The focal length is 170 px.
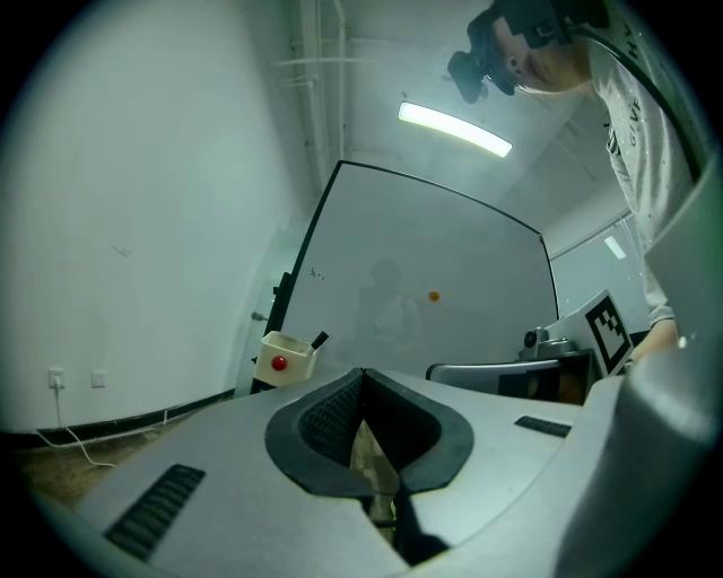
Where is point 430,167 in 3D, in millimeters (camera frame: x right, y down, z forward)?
(1178, -2059, 2440)

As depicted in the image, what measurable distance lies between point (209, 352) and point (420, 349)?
6.401 feet

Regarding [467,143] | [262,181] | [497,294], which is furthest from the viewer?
[467,143]

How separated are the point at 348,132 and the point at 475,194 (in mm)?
2507

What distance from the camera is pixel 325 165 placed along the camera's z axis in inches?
99.96

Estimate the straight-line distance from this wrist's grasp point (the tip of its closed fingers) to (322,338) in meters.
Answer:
0.294

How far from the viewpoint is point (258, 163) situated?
1439mm

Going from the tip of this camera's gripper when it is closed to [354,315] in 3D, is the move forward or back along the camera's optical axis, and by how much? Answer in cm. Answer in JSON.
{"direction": "forward", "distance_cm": 39.5}

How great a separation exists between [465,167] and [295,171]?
2.793 meters

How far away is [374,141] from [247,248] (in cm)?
247.6

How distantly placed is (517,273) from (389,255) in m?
0.680

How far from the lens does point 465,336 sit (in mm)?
531

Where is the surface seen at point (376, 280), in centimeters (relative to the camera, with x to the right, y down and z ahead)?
(4.8, -2.4, 54.9)

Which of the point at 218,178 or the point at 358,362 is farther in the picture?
the point at 218,178

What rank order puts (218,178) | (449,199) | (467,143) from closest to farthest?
(449,199), (218,178), (467,143)

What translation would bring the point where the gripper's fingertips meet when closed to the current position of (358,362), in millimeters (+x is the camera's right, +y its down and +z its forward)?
(-17, 162, 356)

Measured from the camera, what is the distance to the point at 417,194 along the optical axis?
709 millimetres

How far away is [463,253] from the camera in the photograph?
2.105 ft

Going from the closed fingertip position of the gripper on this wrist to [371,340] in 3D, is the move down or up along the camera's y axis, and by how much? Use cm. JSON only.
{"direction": "down", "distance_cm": 10.1}

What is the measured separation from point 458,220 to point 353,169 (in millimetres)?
544

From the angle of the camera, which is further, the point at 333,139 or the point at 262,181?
the point at 333,139

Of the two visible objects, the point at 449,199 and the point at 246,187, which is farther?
the point at 246,187

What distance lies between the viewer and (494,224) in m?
0.744

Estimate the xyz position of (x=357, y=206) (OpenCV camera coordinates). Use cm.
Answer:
(-1.7, -32.6, 63.7)

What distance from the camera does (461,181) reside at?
8.218ft

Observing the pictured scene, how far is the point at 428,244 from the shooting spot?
626 millimetres

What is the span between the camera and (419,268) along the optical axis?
1.926 ft
